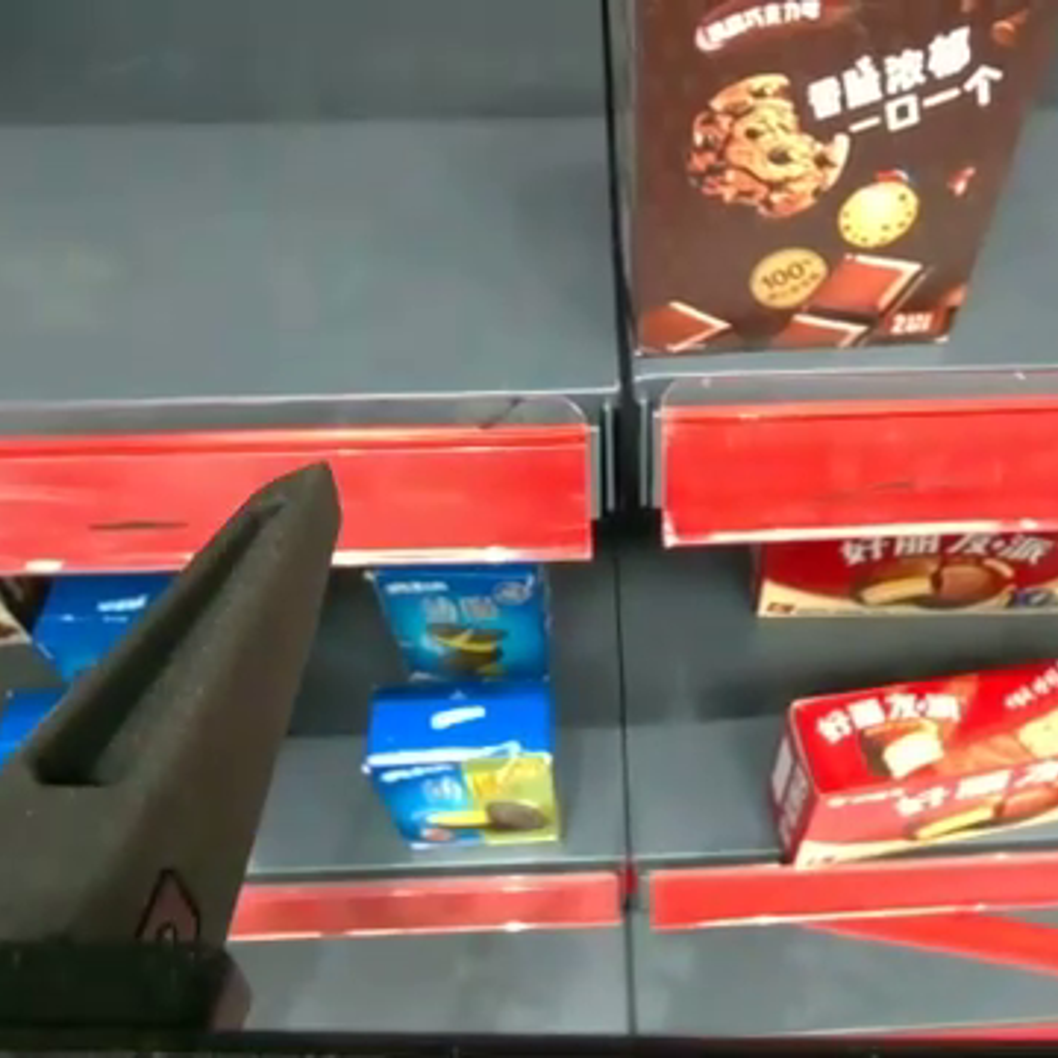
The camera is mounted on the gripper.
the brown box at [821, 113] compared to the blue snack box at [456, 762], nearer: The brown box
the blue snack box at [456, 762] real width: 9 centimeters
